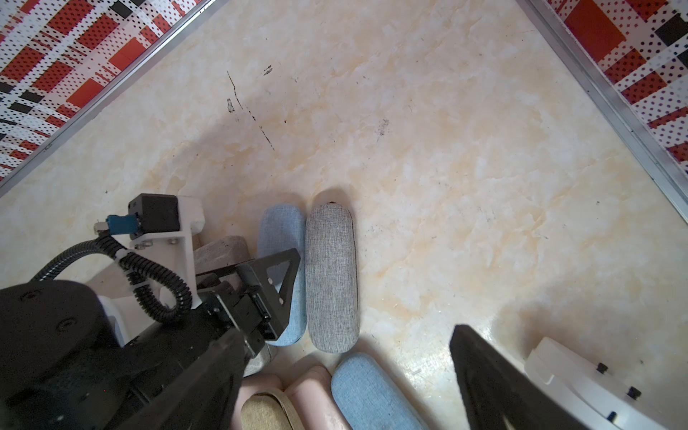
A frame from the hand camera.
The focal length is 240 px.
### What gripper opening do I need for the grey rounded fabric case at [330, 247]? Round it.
About 6 cm.

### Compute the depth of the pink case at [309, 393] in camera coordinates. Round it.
About 28 cm.

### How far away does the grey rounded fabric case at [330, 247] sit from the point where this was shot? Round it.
About 29 cm.

